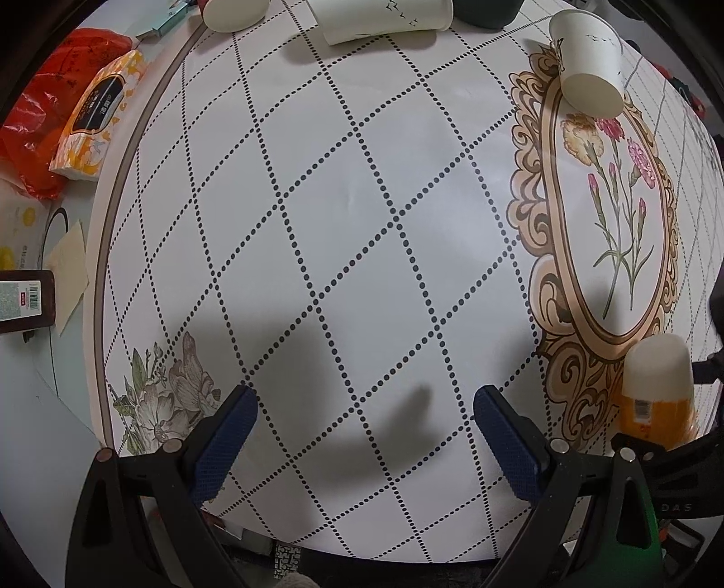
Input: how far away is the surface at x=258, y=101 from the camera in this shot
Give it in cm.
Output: Approximately 14.2 cm.
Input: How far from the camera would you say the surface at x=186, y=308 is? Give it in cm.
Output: Close to 15.4 cm.
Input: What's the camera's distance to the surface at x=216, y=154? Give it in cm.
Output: 14.6 cm or so.
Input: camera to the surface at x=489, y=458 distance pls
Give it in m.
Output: Around 0.147 m.
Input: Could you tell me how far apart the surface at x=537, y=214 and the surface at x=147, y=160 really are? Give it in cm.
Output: Close to 28.7 cm.
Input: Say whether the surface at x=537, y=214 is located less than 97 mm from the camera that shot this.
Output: nope
